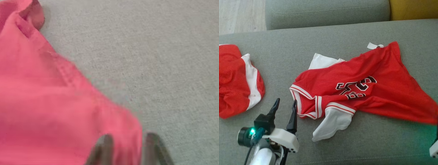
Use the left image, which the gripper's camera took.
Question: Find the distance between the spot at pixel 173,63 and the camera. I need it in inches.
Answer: Roughly 9.0 inches.

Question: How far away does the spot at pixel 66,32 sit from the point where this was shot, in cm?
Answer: Roughly 29.0 centimeters.

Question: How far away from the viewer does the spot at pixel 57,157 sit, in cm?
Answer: Roughly 15.2 centimeters.

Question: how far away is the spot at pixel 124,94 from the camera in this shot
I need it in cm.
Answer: Roughly 20.6 centimeters.

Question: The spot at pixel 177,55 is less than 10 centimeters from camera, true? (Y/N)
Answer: N.

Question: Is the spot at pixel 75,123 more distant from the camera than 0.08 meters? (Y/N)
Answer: Y.

